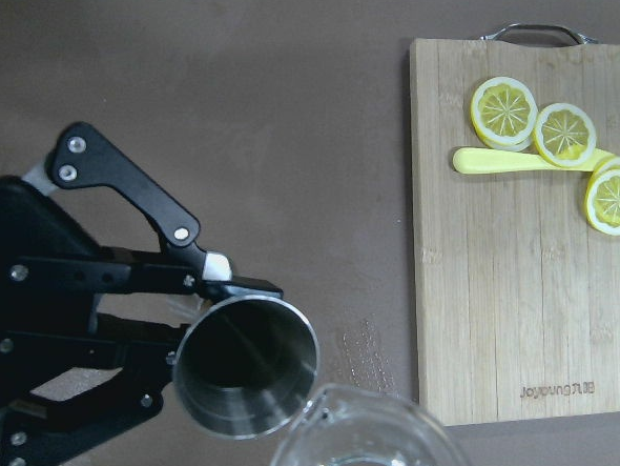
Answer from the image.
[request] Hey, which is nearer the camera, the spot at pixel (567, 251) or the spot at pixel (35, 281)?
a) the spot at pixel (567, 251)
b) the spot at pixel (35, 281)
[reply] b)
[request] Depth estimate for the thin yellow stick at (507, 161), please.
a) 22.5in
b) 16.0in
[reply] b)
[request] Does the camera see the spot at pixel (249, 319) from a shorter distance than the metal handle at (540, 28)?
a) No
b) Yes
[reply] b)
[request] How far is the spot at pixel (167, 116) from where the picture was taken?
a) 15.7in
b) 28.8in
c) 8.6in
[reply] a)
